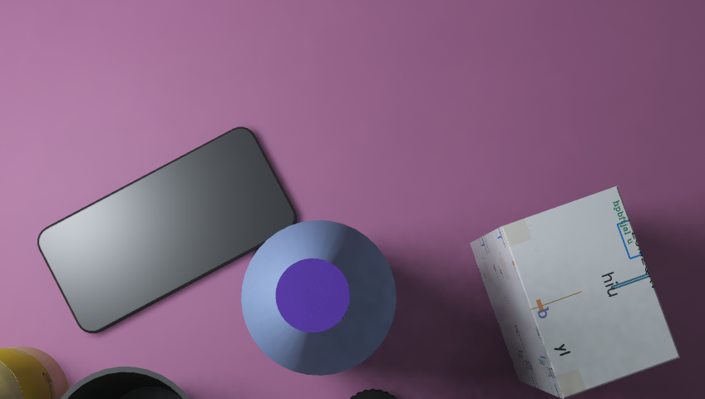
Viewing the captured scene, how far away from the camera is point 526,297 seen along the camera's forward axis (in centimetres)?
66.6

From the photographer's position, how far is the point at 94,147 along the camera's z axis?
2.779 ft

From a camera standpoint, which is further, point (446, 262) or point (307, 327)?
point (446, 262)

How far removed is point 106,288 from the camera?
0.832 meters

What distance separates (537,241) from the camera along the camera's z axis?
0.667m

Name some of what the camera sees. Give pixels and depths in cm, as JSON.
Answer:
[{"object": "box", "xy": [574, 296], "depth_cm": 66.5}, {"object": "bottle", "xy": [318, 298], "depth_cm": 54.0}]

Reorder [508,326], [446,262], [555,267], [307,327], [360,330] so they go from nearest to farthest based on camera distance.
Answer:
[307,327]
[360,330]
[555,267]
[508,326]
[446,262]

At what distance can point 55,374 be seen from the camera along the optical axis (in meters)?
0.811

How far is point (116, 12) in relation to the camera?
0.854 meters

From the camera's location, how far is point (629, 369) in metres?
0.663

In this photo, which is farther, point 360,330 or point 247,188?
point 247,188

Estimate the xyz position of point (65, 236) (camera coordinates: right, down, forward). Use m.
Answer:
(-0.179, 0.023, 0.834)

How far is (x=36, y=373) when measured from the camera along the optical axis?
76.9 cm

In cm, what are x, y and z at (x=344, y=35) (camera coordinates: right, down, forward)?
(-0.5, -10.5, 85.3)

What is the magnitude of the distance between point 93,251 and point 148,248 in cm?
3.4

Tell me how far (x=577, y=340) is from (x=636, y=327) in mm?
30

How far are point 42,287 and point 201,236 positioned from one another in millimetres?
105

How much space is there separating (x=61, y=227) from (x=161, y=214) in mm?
63
